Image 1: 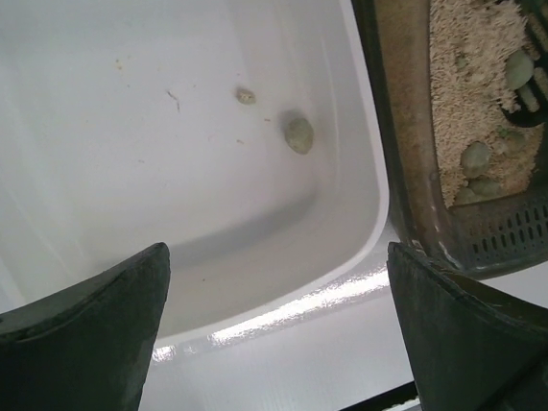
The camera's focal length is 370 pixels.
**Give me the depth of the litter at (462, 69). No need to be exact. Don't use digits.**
three hundred forty-eight millimetres

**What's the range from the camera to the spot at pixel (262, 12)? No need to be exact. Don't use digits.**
three hundred twenty-three millimetres

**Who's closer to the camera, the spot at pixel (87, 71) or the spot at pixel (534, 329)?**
the spot at pixel (534, 329)

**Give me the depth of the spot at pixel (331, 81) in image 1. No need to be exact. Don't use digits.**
three hundred eight millimetres

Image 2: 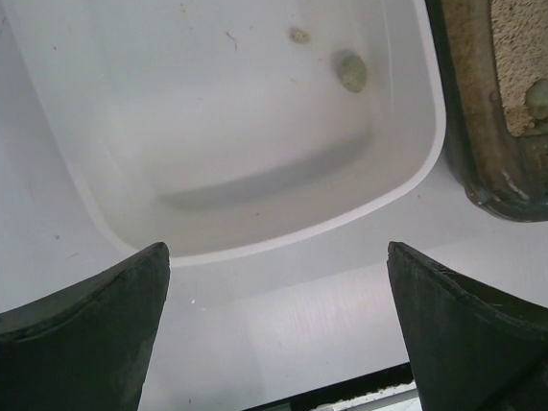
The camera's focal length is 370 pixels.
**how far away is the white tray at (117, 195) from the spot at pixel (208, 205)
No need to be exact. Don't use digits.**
eighty-one millimetres

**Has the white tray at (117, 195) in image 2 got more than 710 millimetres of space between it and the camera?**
no

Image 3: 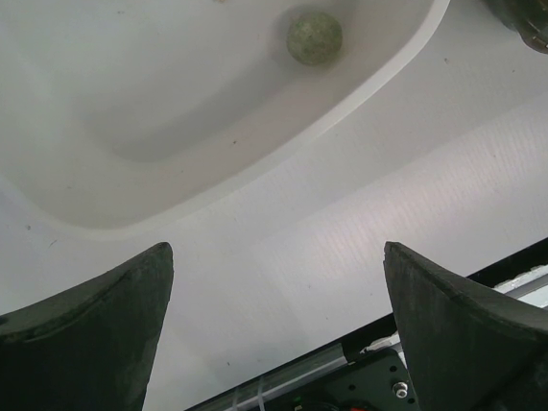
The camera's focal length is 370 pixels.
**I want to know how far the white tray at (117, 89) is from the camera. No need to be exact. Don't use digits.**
two hundred sixty-eight millimetres

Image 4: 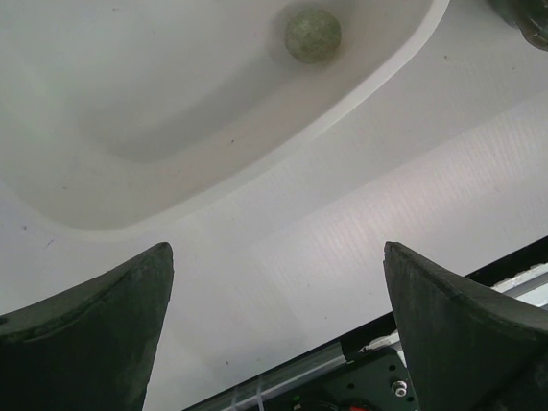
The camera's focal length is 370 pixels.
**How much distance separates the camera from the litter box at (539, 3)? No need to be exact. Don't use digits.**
one hundred eighty-eight millimetres

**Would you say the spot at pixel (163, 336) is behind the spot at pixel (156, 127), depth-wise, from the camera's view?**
yes

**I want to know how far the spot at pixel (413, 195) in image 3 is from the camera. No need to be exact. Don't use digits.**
two hundred eighty-six millimetres

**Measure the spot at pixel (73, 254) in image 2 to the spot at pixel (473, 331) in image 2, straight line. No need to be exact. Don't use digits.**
three hundred forty-nine millimetres

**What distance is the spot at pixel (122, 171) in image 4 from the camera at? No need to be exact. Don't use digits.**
two hundred seventy-seven millimetres

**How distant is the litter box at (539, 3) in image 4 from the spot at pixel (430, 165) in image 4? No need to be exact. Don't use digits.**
one hundred eighteen millimetres

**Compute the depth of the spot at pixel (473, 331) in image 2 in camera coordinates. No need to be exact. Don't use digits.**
eighty-two millimetres

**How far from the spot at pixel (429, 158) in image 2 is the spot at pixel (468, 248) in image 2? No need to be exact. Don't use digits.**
one hundred forty-six millimetres

